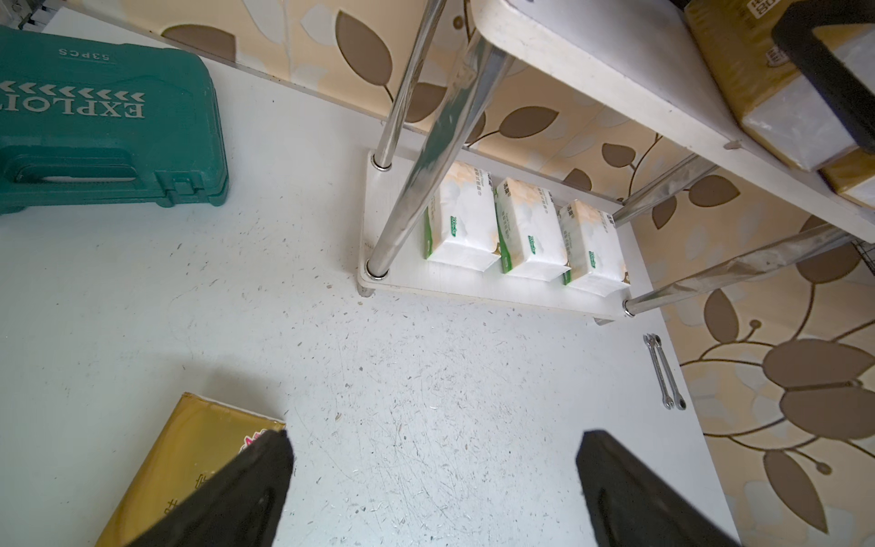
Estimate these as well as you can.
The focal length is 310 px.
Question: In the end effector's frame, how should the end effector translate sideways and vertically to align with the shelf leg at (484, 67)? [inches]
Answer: 1.0 in right / 4.2 in up.

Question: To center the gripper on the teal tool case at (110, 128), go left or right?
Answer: Left.

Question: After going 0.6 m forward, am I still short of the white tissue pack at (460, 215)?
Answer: No.

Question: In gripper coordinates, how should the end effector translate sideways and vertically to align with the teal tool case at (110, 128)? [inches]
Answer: 13.2 in left / 2.8 in up.

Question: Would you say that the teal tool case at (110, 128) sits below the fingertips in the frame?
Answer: No.

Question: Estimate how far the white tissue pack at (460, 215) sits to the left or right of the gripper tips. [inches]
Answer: 1.2 in right.

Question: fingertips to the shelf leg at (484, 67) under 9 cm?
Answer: No.

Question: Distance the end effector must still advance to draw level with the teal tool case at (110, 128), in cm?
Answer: Roughly 28.1 cm.

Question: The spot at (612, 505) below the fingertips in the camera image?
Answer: Yes.

